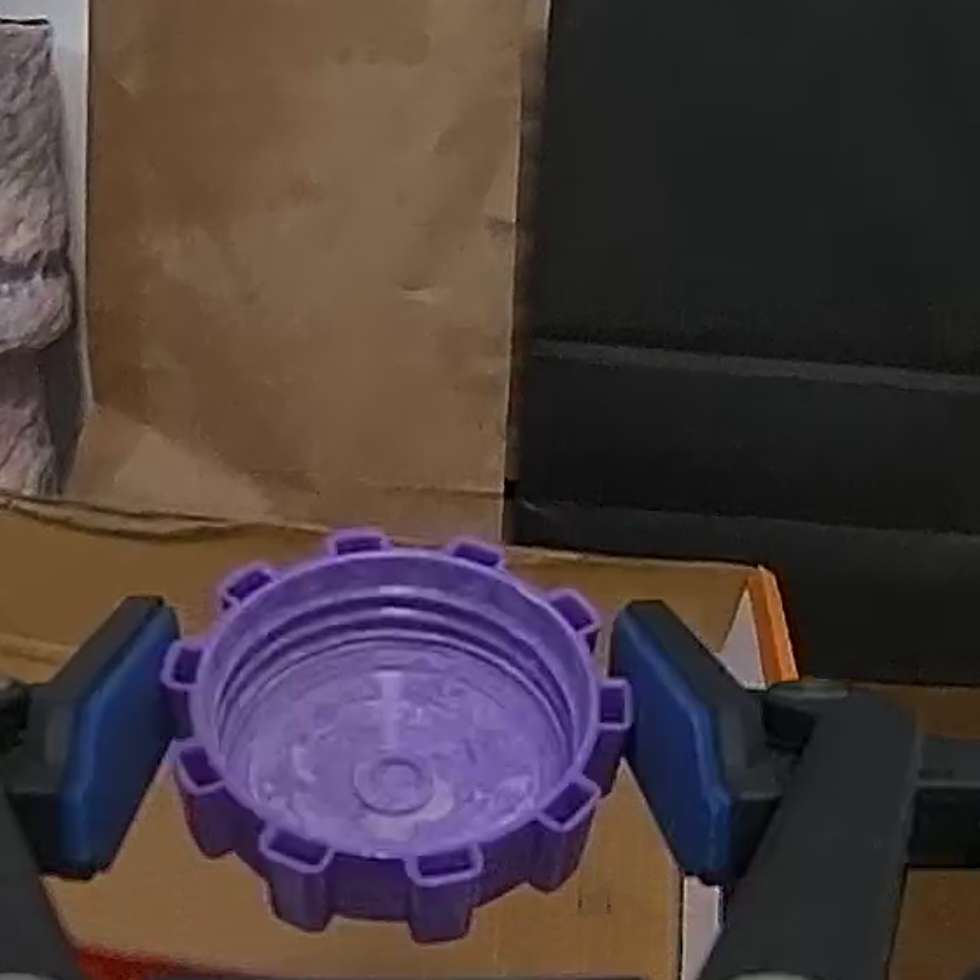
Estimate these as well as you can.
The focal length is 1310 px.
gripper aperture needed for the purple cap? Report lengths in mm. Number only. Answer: 45
